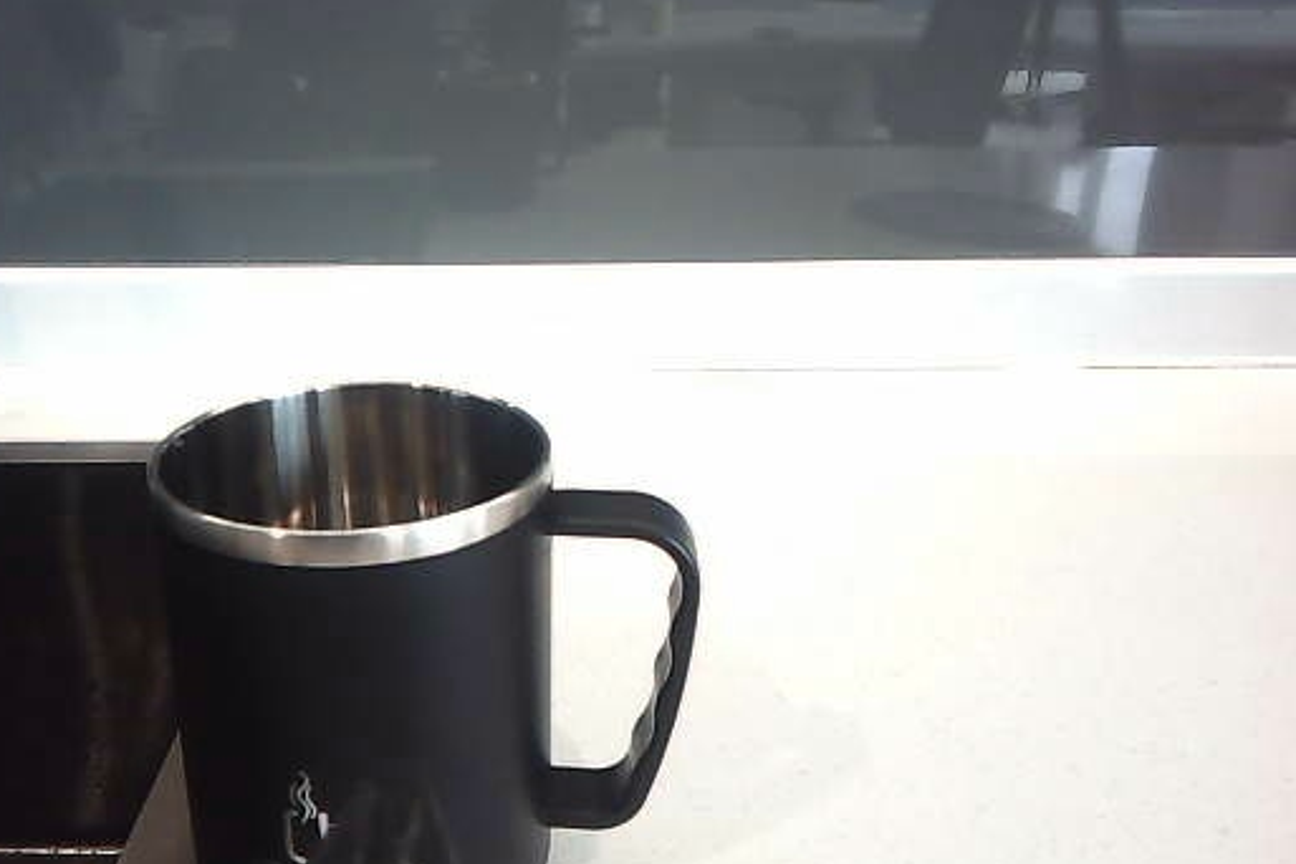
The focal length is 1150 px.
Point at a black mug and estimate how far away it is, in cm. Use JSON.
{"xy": [357, 534], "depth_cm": 20.3}
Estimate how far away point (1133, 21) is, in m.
0.58
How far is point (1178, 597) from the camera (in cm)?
39.9
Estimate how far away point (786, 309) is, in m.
0.61
